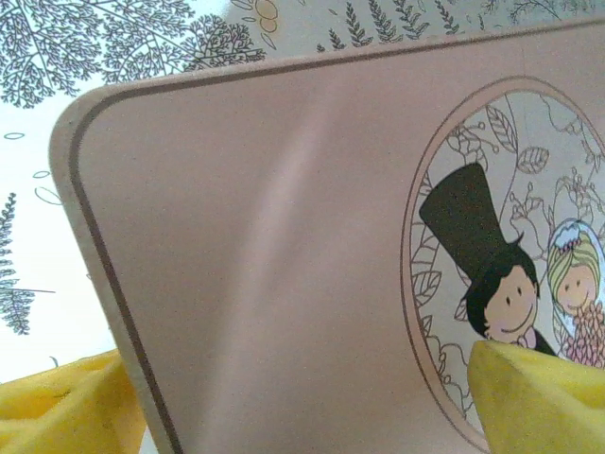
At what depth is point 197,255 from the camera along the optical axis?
2.83 inches

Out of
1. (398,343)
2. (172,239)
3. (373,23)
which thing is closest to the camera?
(172,239)

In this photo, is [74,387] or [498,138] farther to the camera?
[498,138]

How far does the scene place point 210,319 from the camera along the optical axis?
0.238 ft

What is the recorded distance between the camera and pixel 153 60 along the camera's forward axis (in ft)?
0.497

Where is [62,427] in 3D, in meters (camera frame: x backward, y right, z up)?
(-0.061, -0.041, -0.034)

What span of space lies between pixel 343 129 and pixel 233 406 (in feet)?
0.215

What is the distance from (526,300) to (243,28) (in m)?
0.161

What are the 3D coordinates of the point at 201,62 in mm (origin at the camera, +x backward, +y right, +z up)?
(-160, -46, 72)

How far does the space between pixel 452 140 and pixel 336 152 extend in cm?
3.8

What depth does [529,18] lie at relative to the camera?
0.264 meters

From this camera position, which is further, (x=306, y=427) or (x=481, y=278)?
(x=481, y=278)

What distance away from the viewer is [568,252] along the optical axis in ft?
0.413

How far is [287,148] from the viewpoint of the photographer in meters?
0.082

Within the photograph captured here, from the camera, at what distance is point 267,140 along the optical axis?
0.080 meters

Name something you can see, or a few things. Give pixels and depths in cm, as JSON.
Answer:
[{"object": "lid", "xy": [284, 284], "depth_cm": 8.0}]

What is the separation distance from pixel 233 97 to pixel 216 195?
0.84 inches

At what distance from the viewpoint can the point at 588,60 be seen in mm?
135
